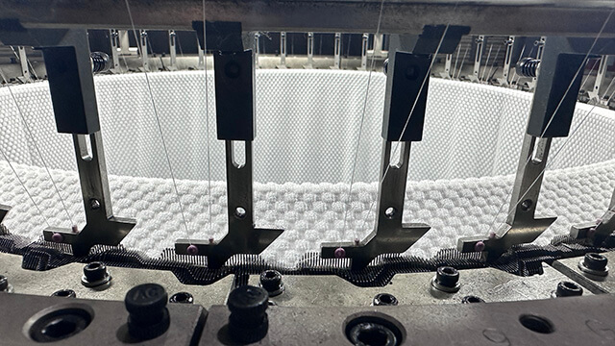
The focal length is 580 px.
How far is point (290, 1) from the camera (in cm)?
16.2
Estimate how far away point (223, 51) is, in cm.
16.7
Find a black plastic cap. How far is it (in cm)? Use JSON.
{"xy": [146, 299], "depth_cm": 13.6}
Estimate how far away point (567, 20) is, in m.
0.18
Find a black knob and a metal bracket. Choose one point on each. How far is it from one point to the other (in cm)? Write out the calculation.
Black knob: at (248, 313), depth ≈ 13.5 cm
Metal bracket: at (396, 170), depth ≈ 19.1 cm
Gap across the image ≈ 5.5 cm
Depth gap = 19.1 - 13.5 = 5.6 cm
Total distance = √(gap across the image² + depth gap²) = √(5.5² + 5.6²) = 7.8 cm
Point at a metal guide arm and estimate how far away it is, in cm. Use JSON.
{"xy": [231, 134], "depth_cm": 17.7}
